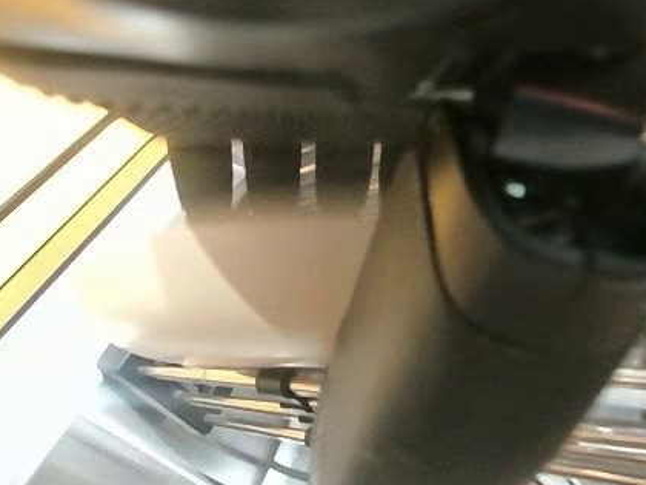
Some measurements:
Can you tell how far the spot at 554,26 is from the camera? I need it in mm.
47

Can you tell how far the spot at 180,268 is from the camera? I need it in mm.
117

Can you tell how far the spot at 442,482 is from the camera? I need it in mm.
66

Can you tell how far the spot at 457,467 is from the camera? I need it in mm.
63

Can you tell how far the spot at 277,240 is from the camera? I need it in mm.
112

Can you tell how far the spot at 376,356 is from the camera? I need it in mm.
64

